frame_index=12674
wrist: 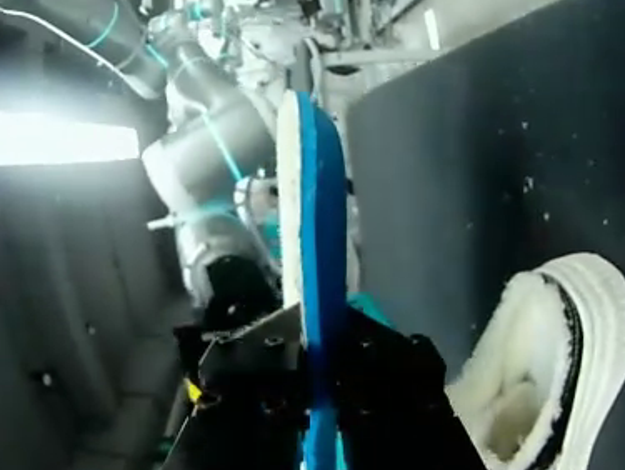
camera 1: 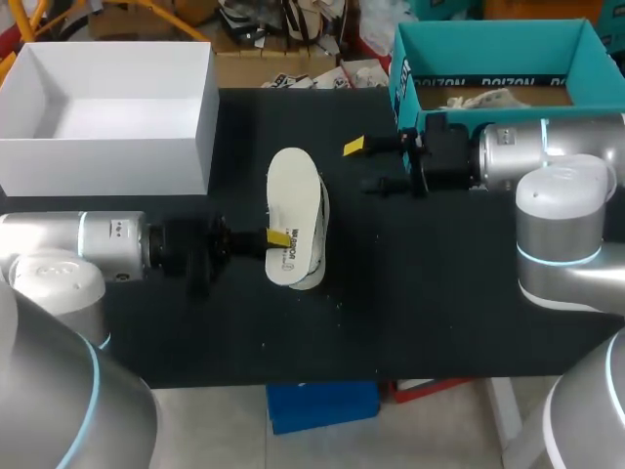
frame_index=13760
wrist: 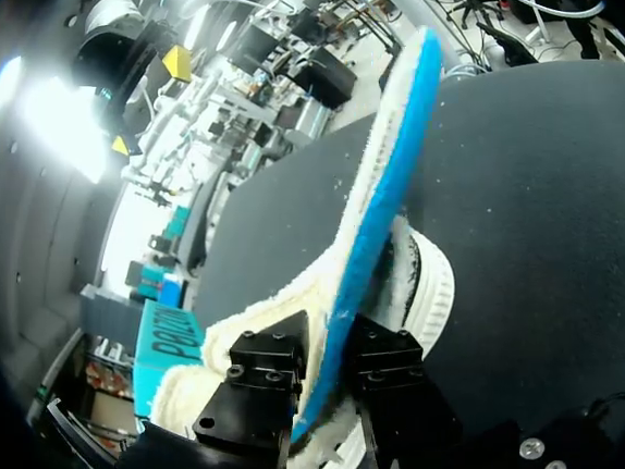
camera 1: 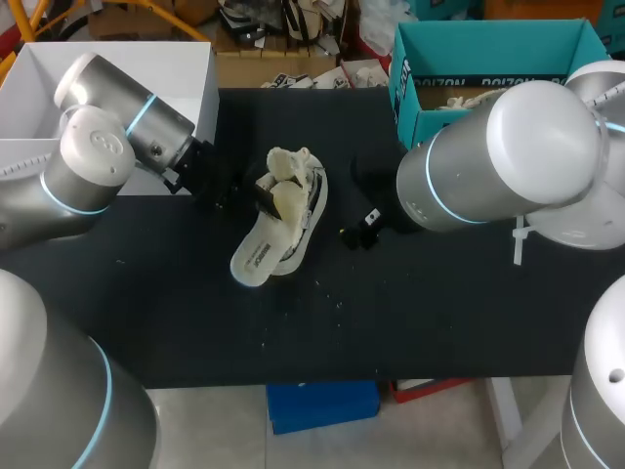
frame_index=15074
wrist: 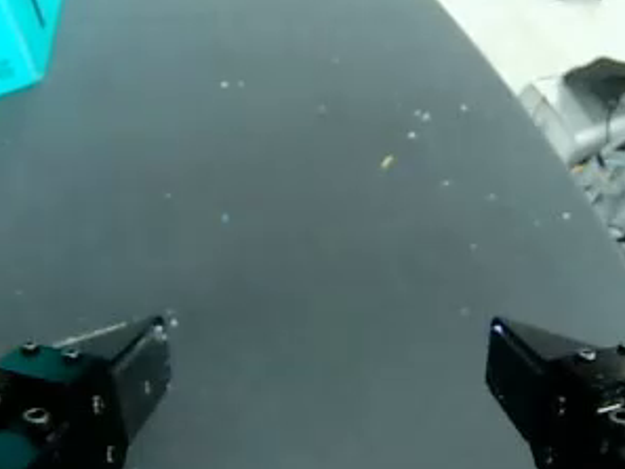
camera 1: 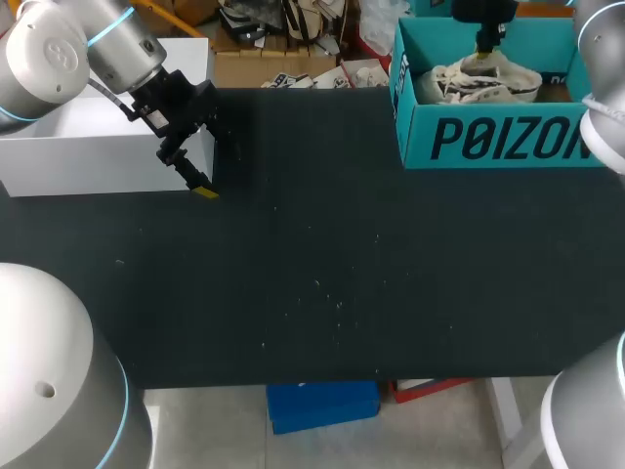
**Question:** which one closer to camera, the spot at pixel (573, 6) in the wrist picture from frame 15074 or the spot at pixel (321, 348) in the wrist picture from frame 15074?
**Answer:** the spot at pixel (321, 348) in the wrist picture from frame 15074

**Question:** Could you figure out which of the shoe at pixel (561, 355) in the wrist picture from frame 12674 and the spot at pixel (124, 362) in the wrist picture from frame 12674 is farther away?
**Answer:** the spot at pixel (124, 362) in the wrist picture from frame 12674

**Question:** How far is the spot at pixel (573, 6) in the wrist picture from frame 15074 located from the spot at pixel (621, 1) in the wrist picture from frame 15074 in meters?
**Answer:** 0.53 m

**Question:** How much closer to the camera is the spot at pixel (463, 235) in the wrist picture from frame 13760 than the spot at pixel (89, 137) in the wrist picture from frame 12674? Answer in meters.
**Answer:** 2.12 m

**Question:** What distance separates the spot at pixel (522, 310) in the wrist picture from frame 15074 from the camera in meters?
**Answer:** 0.27 m

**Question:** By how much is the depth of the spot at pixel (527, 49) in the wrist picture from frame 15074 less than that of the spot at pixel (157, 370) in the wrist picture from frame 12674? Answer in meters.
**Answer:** 2.46 m

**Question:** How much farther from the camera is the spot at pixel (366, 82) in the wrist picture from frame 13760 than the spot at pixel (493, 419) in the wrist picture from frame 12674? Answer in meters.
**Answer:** 1.64 m

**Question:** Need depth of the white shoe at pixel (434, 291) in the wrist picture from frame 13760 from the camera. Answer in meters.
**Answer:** 0.12 m

